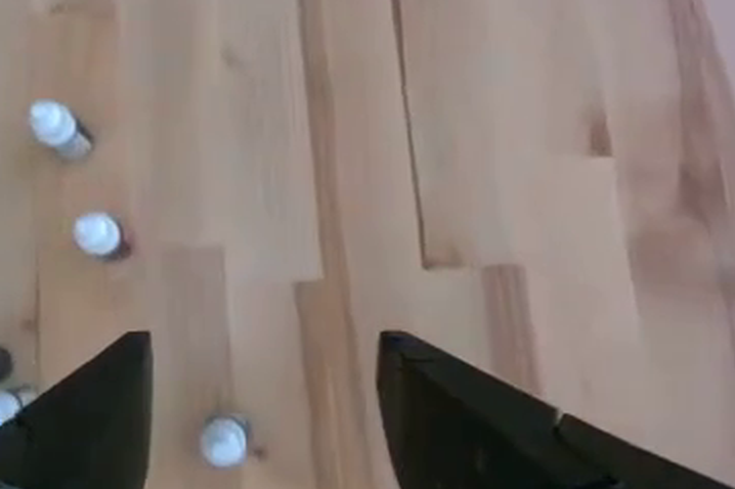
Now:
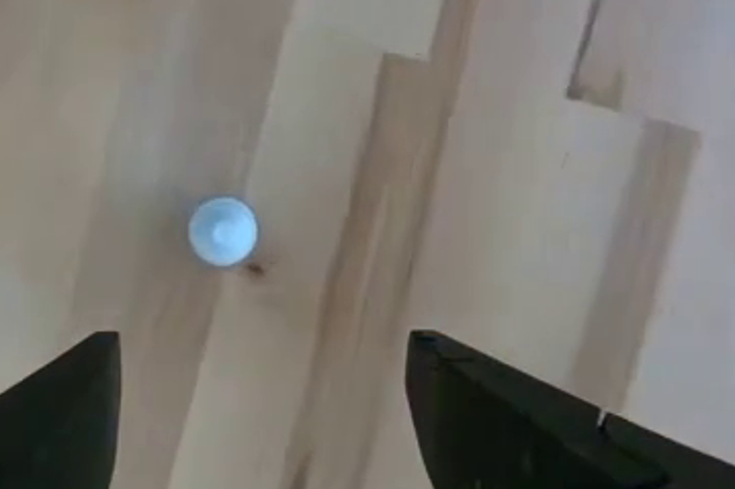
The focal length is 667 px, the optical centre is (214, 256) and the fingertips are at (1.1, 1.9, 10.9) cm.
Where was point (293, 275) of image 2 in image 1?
[285, 447]
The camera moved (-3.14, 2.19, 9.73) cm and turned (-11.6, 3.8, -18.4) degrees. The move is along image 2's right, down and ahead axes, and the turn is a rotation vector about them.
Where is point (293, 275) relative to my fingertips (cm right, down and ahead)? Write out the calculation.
Same point in image 1: (285, 447)
Lens distortion: small
With the camera's turn undone = (285, 447) rotated by (11.6, -3.8, 18.4) degrees = (199, 314)
Disparity in x = 199 - 293 = -94 px
Pixels from centre = 199 - 214 = -15 px
Depth = (focal length · move right - pixels from centre · move ahead) / disparity = (667 · (-3.14) - (-15) · 9.73) / (-94) = (-2094.38 - (-145.95)) / (-94) = -1948.43 / (-94) = 20.7 cm
Right of the camera = (x - centre x) · depth / focal length = (293 - 214) · 20.7 / 667 = 2.5 cm
Down from the camera = (y - centre y) · depth / focal length = (275 - 256) · 20.7 / 667 = 0.6 cm
From the fingertips = (right, down, depth) - fingertips = (2.5, 0.6, 20.7) - (1.1, 1.9, 10.9) = (1.4, -1.3, 9.8) cm
Is that point where the fingertips would close? no
